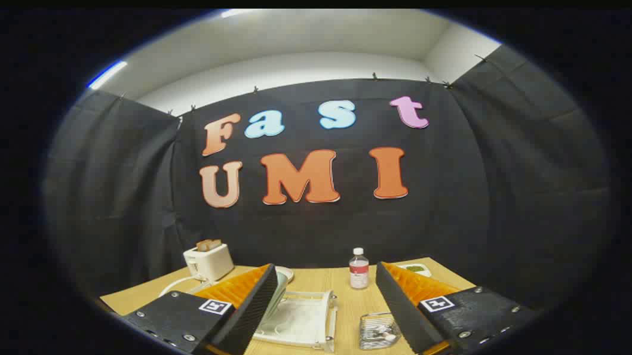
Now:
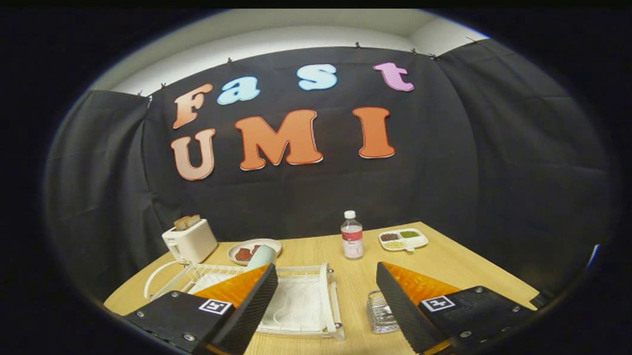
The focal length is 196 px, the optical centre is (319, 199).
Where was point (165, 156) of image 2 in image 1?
[193, 181]
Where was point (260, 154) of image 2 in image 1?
[282, 190]
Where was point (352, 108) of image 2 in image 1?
[369, 148]
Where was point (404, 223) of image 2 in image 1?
[412, 259]
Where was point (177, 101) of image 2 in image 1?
[207, 127]
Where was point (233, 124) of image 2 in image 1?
[259, 160]
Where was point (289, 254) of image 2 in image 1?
[299, 282]
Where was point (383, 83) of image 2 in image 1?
[398, 121]
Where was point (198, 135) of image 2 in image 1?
[225, 166]
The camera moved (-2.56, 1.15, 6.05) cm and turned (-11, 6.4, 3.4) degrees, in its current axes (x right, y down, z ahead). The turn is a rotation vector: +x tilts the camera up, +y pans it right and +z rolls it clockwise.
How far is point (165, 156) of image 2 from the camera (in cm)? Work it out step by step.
Same point in image 1: (193, 181)
Lens distortion: too large to triangulate
Depth ≈ 75.2 cm
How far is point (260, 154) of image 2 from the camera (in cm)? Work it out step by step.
Same point in image 1: (282, 190)
Lens distortion: too large to triangulate
Depth ≈ 75.5 cm
